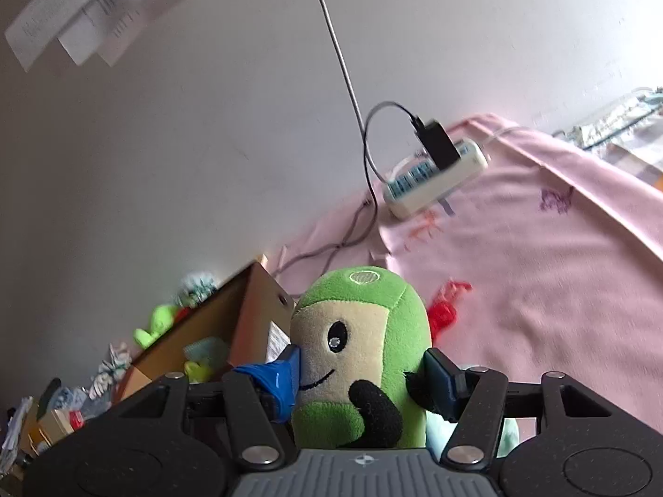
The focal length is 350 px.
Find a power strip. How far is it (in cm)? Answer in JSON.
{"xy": [424, 183], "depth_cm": 50.5}
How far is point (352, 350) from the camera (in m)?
0.117
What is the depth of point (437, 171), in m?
0.507
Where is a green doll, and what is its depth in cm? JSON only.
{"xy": [359, 327], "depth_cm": 12.0}
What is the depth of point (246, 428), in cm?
6.3
